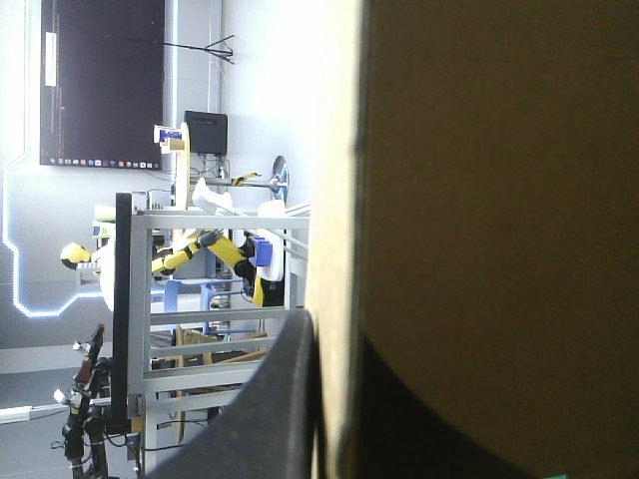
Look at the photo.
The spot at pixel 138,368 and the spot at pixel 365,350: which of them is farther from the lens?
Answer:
The spot at pixel 138,368.
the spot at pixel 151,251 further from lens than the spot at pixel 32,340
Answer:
No.
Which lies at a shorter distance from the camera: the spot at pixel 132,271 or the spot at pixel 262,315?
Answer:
The spot at pixel 132,271.
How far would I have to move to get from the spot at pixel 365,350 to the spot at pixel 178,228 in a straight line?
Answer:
1.77 m.
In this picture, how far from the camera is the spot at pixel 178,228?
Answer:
1.78 m.
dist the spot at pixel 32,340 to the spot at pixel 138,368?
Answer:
4.85 m.
